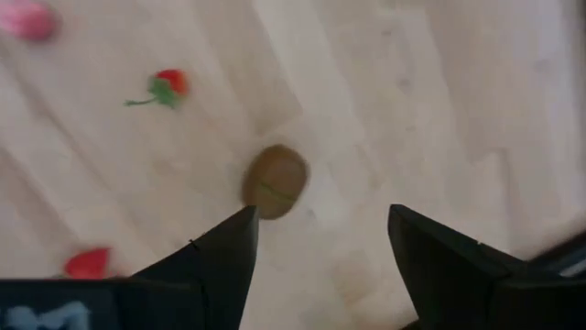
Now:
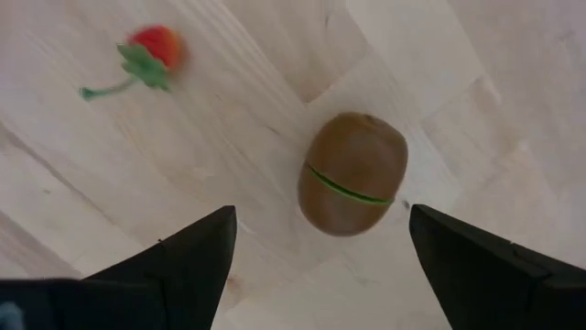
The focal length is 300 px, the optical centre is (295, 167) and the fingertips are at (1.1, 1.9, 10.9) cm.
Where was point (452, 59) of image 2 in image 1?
[346, 128]
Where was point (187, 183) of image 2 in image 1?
[169, 170]
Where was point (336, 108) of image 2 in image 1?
[276, 142]
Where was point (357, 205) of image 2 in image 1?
[273, 201]
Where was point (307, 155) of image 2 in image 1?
[251, 167]
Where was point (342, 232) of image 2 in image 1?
[263, 217]
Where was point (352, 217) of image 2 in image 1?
[272, 208]
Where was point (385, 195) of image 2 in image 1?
[294, 198]
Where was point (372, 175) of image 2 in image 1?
[285, 183]
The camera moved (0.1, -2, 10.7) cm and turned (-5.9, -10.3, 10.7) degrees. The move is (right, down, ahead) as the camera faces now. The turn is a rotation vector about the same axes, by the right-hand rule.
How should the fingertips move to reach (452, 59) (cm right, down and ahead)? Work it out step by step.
Same point in image 1: (346, 128)
Lens distortion: small
Corrected for the turn = (346, 128) rotated by (5.9, 10.3, -10.7) degrees = (393, 79)
Parallax in x = 393 - 452 = -59 px
Pixels from centre = 393 - 295 = 98 px
Depth = (focal length · move right - pixels from centre · move ahead) / parallax = (300 · 0.1 - 98 · 10.7) / (-59) = (30 - 1048.6) / (-59) = -1018.6 / (-59) = 17.3 cm
Right of the camera = (x - centre x) · depth / focal length = (452 - 295) · 17.3 / 300 = 9.1 cm
Down from the camera = (y - centre y) · depth / focal length = (59 - 167) · 17.3 / 300 = -6.2 cm
From the fingertips = (right, down, depth) - fingertips = (9.1, -6.2, 17.3) - (1.1, 1.9, 10.9) = (8.0, -8.1, 6.4) cm
Is that point where the fingertips would close? no
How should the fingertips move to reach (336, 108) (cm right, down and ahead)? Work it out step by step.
Same point in image 1: (276, 142)
Lens distortion: small, but the shift is too small to rely on once the turn is undone
Estimated depth ≈ 18.3 cm
Right of the camera = (x - centre x) · depth / focal length = (336 - 295) · 18.3 / 300 = 2.5 cm
Down from the camera = (y - centre y) · depth / focal length = (108 - 167) · 18.3 / 300 = -3.6 cm
From the fingertips = (right, down, depth) - fingertips = (2.5, -3.6, 18.3) - (1.1, 1.9, 10.9) = (1.4, -5.5, 7.4) cm
Is that point where the fingertips would close? no
